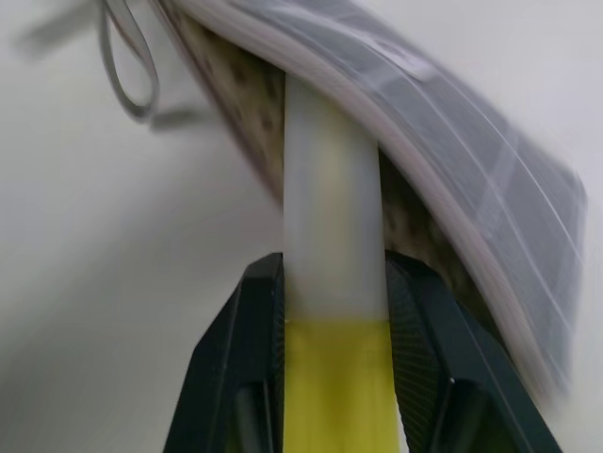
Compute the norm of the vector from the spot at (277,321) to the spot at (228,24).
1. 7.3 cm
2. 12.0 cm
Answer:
1.
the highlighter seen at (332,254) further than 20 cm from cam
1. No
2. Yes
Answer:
1.
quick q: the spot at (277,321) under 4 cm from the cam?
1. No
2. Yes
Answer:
1.
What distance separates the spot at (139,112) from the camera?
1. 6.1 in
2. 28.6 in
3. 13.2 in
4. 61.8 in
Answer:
1.
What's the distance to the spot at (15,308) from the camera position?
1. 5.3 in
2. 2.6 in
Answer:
1.
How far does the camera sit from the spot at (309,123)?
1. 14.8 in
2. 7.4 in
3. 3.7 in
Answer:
3.
